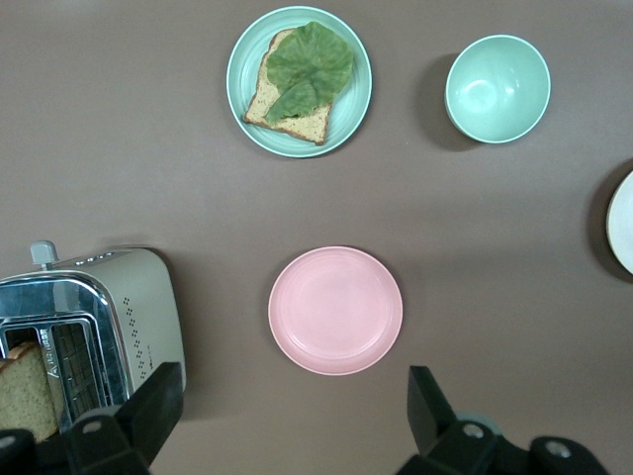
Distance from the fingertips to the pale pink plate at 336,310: 42.5cm.
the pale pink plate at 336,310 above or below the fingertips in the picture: Above.
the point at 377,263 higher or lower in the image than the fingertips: Higher.
